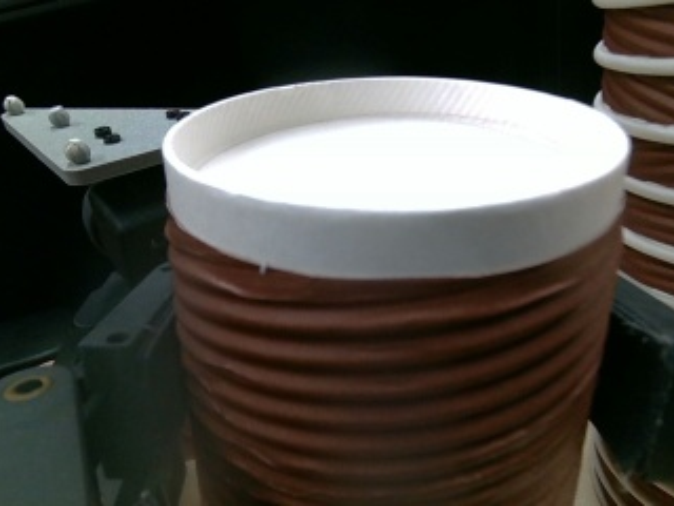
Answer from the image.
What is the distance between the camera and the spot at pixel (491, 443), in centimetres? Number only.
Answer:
6.2
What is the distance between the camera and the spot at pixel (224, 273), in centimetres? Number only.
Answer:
5.8
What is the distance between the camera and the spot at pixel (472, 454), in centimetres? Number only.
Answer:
6.1
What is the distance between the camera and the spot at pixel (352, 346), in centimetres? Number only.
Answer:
5.5
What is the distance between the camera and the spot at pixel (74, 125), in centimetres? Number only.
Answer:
13.4
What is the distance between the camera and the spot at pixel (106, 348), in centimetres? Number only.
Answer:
6.5
